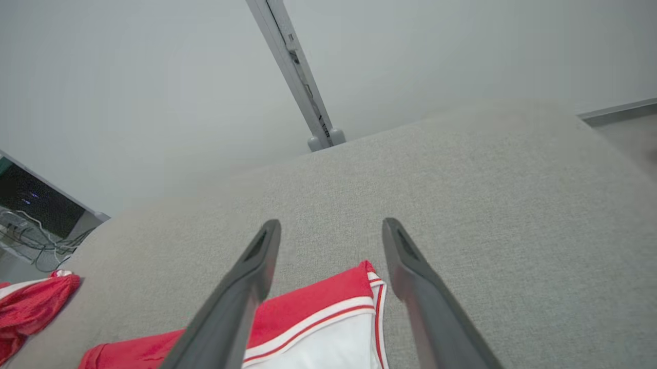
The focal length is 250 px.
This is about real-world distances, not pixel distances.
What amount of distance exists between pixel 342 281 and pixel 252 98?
58.3 cm

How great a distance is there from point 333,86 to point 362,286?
0.560 m

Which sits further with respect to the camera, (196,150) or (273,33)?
(196,150)

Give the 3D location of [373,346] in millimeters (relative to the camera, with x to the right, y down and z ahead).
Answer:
(40, 127, 225)

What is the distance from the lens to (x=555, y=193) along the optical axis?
27.3cm

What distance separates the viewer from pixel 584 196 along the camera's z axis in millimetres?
261

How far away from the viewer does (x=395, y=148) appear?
0.410 m

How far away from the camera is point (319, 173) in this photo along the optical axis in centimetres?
42.9

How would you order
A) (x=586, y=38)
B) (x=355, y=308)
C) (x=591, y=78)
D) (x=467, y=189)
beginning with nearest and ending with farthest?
(x=355, y=308)
(x=467, y=189)
(x=586, y=38)
(x=591, y=78)

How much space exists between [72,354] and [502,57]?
1017 mm

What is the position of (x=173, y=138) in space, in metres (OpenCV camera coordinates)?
(-0.468, -0.201, 0.754)

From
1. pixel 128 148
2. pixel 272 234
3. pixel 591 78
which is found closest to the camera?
pixel 272 234

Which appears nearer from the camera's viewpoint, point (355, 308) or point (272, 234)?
point (272, 234)

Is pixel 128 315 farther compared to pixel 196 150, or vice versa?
pixel 196 150

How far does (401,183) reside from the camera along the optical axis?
1.145 feet

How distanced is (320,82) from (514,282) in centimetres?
60.2

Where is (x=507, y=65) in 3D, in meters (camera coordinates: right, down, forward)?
(0.439, -0.341, 0.601)

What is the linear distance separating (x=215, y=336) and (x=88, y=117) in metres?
0.955

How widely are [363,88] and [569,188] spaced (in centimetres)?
51.3

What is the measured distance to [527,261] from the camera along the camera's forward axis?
23.8cm

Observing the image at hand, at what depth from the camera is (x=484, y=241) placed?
0.262 m

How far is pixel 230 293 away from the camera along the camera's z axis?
0.233 feet

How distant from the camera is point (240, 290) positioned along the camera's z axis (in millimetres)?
73
